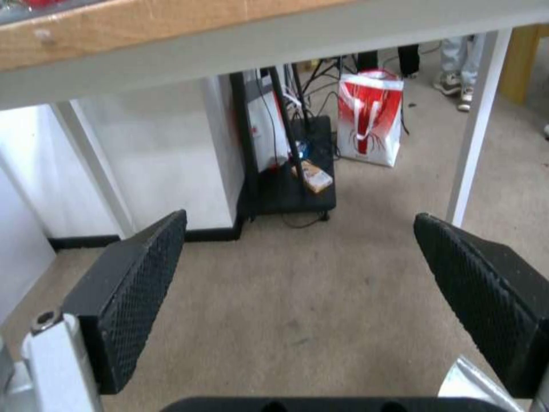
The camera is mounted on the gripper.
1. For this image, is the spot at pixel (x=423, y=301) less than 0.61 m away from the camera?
No.
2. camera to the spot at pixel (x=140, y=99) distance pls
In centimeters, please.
Around 92.8 cm.
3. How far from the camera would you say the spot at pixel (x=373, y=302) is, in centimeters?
Around 88.3 cm.
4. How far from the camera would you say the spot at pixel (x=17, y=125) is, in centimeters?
Around 103.3 cm.
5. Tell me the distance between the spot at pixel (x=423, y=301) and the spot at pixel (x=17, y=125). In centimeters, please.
Around 151.2 cm.
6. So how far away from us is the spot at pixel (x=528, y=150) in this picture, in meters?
Around 1.274 m.
